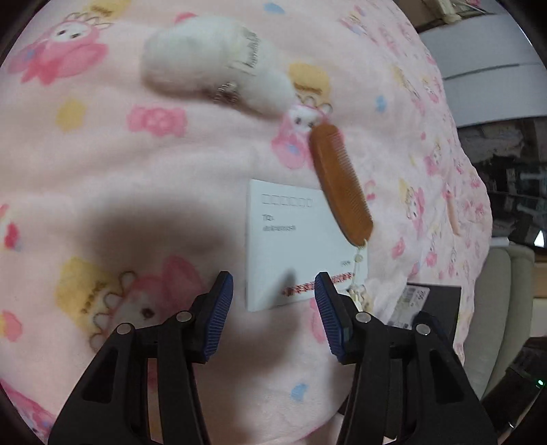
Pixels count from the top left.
Query: Would the spot at [390, 201] be farther from the viewpoint than the white fluffy plush toy at pixel [212, 61]? Answer yes or no.
Result: Yes.
Query: Is the pink cartoon-print blanket at pixel [143, 191] more in the foreground than the brown wooden comb at pixel [342, 185]? Answer yes or no.
Result: Yes.
Query: Which is further into the scene, the white envelope at pixel [290, 246] or the black box at pixel [434, 301]?
Result: black box
